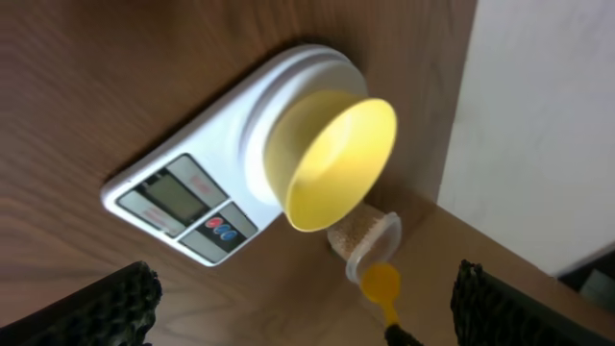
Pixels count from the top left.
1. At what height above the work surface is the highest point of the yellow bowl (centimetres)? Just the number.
8.5
